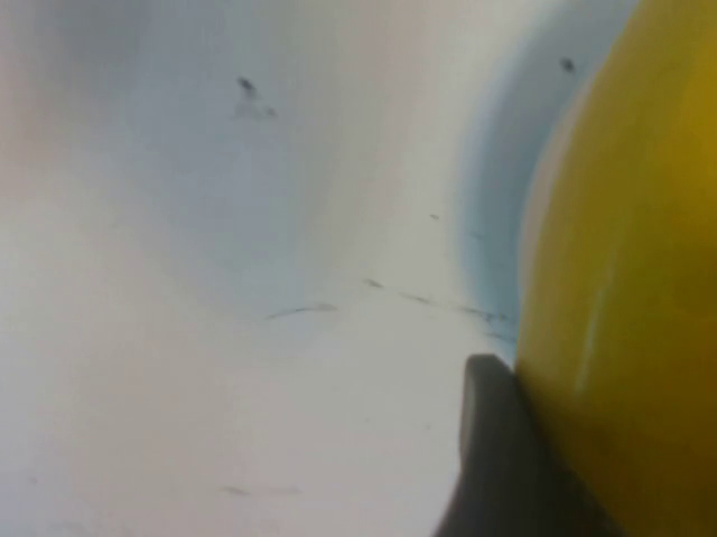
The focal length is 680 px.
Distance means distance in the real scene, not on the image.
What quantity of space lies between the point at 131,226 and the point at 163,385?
0.060 metres

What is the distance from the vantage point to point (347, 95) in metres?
0.239

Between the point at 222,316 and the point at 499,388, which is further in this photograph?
the point at 222,316

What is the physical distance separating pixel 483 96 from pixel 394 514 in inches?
6.05

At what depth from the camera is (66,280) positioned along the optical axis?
0.823ft

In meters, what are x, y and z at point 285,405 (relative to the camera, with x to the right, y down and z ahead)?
(-0.026, 0.045, 0.250)

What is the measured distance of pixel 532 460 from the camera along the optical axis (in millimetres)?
81

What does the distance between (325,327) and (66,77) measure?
128 mm

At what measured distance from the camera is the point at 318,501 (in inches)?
9.97

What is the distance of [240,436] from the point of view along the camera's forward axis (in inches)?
9.89

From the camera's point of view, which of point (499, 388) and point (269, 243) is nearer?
point (499, 388)

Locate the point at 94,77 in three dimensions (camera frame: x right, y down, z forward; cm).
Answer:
(-9.3, -7.3, 24.3)

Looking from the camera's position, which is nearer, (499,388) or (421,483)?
(499,388)

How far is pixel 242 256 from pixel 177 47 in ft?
0.251

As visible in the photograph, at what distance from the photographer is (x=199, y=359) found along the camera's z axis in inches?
9.87

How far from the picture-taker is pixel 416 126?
0.239 metres

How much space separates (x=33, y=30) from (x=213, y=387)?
143 millimetres

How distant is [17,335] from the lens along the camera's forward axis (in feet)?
0.834

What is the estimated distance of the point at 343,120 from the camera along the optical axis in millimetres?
239

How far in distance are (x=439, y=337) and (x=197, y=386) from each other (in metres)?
0.091

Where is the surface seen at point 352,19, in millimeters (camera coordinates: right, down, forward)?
(-1, -91, 236)
